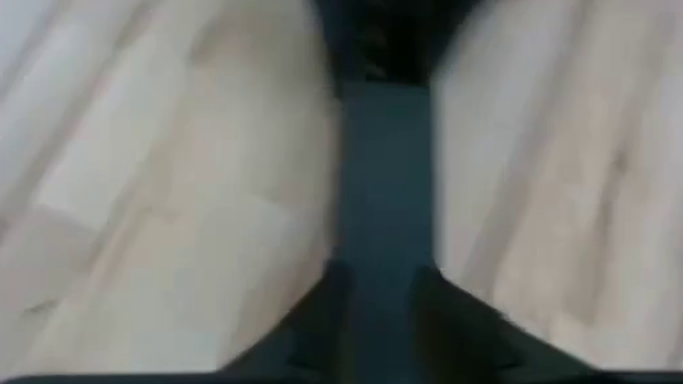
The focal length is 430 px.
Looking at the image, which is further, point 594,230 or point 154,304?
point 594,230

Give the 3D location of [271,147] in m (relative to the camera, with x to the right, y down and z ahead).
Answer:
(-0.042, -0.027, 0.265)

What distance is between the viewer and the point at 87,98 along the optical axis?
25.8cm

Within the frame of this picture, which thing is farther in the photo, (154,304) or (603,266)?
(603,266)

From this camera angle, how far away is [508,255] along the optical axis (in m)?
0.269

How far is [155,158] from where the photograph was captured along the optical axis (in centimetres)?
25.4

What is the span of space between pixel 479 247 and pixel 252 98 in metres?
0.168

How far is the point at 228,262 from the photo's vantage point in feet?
0.804

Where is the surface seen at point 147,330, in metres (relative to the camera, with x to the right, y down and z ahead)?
(-0.105, 0.075, 0.231)

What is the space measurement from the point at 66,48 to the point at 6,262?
0.425ft

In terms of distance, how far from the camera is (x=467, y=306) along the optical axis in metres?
0.080

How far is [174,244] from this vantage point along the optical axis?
0.244 metres

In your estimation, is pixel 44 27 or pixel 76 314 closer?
pixel 76 314

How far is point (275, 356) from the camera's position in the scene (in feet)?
0.197

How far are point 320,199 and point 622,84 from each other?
0.766ft

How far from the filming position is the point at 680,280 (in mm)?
281

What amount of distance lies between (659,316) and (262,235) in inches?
10.13
